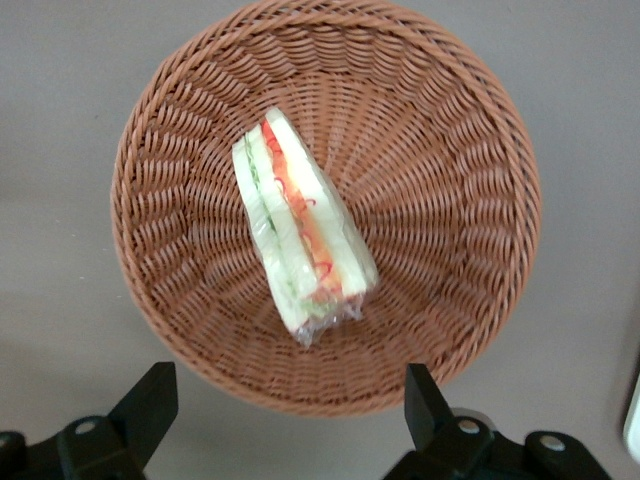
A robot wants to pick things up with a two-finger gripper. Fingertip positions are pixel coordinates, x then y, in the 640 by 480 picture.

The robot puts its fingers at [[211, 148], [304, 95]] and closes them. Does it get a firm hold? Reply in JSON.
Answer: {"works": false, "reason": "slips"}

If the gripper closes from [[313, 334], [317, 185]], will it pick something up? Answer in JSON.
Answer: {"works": false, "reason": "slips"}

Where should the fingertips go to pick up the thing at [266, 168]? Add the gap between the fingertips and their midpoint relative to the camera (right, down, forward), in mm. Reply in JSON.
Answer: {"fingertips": [[256, 305], [379, 218]], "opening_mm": 88, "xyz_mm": [-4, 11, 222]}

